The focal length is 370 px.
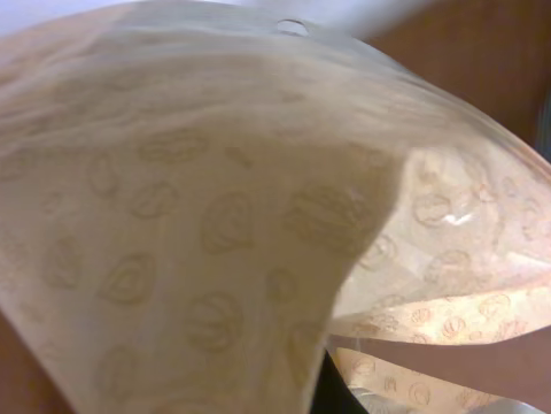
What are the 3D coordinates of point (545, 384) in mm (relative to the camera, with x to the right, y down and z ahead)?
(221, 145, 299)

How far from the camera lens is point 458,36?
0.340 metres

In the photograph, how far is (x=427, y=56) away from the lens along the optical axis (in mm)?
349

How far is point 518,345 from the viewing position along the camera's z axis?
30.7 centimetres

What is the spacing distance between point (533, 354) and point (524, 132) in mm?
187

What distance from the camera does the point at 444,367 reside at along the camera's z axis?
1.068ft

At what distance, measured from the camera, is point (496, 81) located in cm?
32.6

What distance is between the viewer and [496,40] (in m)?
0.328

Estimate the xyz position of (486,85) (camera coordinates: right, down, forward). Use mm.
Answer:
(188, -108, 329)

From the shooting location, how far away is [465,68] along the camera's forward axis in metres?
0.337

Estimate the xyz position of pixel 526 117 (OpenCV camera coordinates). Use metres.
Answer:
(0.216, -0.077, 0.316)

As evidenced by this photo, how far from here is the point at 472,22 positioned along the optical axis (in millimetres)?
336

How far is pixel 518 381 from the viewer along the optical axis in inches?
12.05
